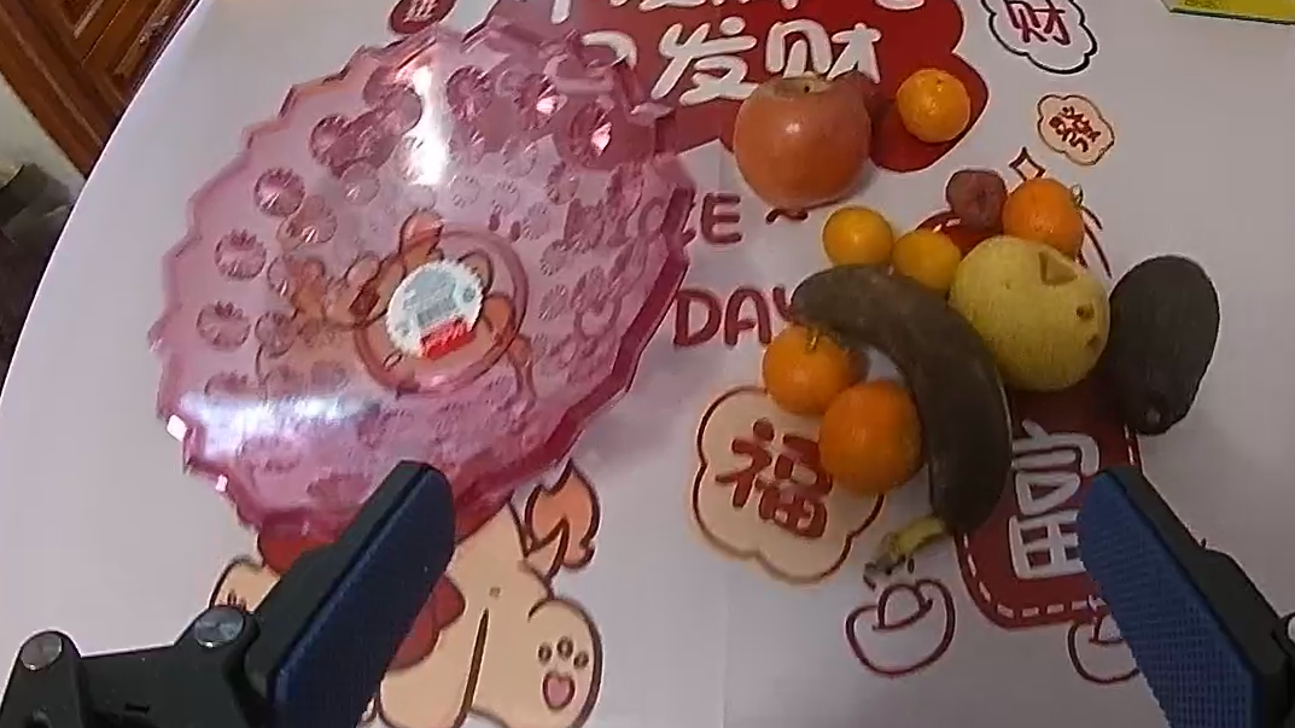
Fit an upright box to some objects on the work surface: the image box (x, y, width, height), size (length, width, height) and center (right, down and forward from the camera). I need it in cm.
- orange tangerine: [818, 379, 104, 116]; [4.0, 4.0, 3.7]; [8.7, 3.6, 29.2] cm
- yellow pear: [950, 235, 160, 157]; [6.7, 5.3, 5.7]; [16.0, -1.2, 29.0] cm
- dark green avocado: [1099, 256, 121, 179]; [7.3, 5.4, 5.0]; [22.1, 0.1, 27.7] cm
- orange tangerine: [762, 325, 101, 92]; [3.4, 3.4, 3.3]; [6.7, 0.6, 31.1] cm
- red apple: [731, 75, 140, 135]; [6.3, 5.2, 5.4]; [7.4, -10.4, 35.0] cm
- orange tangerine: [896, 68, 77, 76]; [3.9, 2.9, 3.4]; [15.3, -13.2, 36.1] cm

